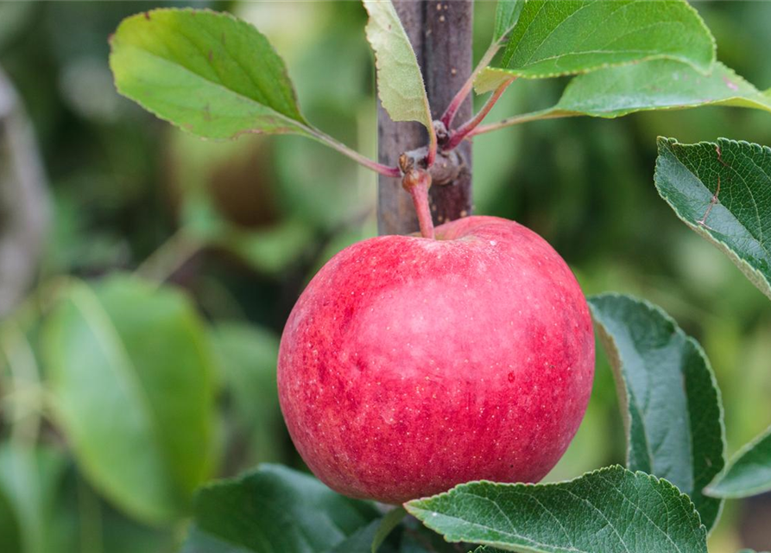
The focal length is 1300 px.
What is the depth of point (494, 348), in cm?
28.4
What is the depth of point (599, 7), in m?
0.28
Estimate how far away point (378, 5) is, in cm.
28.5
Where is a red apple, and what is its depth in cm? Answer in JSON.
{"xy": [436, 362], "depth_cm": 28.2}
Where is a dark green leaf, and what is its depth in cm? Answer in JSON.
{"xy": [653, 91], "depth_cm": 31.6}
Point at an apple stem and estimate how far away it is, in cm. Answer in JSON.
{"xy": [418, 193], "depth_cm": 30.7}
